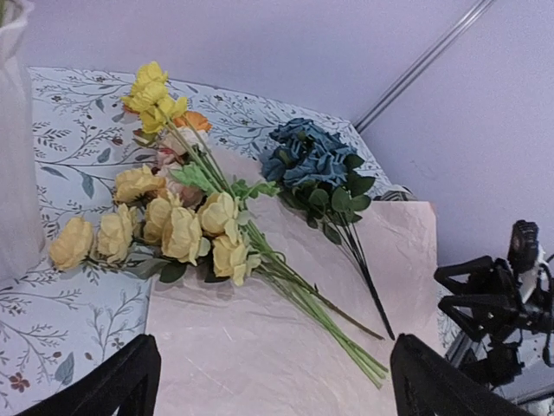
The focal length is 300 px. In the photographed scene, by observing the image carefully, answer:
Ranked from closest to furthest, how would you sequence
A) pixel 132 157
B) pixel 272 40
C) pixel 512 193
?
pixel 132 157
pixel 272 40
pixel 512 193

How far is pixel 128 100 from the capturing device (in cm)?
30.4

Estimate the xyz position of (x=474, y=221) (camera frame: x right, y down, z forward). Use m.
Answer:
(0.554, 0.046, 0.685)

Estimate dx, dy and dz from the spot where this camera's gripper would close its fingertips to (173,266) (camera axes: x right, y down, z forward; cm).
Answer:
(-10.6, 1.3, 19.9)

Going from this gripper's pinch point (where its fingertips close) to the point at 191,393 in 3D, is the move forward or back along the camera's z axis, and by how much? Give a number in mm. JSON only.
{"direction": "forward", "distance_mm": 150}

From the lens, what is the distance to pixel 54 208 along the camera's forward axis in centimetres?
26.7

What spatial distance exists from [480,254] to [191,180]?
76.6cm

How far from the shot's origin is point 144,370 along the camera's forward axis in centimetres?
8.1

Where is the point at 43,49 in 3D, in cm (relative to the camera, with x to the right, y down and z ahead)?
(-36.7, -24.6, 32.4)

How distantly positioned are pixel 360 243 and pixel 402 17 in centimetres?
54.6

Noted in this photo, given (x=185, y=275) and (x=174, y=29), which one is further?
(x=174, y=29)

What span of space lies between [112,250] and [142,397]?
20.9cm

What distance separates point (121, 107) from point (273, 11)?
0.318 m

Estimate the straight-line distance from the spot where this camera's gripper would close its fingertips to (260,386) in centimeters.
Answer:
24.2

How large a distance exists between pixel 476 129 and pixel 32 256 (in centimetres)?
93.7

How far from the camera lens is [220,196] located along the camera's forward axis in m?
0.295

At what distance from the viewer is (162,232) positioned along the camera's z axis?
0.290 m

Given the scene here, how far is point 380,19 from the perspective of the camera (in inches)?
21.97

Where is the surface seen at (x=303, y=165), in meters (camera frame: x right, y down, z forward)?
(0.045, -0.060, 0.452)

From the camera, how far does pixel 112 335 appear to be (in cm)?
23.7

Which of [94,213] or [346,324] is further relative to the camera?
[346,324]

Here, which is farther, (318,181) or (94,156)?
(318,181)

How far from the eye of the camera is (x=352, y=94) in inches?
31.15

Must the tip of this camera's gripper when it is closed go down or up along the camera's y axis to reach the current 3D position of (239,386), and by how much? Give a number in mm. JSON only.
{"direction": "down", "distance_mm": 142}

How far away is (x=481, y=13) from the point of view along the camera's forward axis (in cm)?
57.8

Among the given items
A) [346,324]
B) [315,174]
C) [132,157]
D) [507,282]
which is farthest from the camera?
[315,174]

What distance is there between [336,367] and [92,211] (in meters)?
0.367
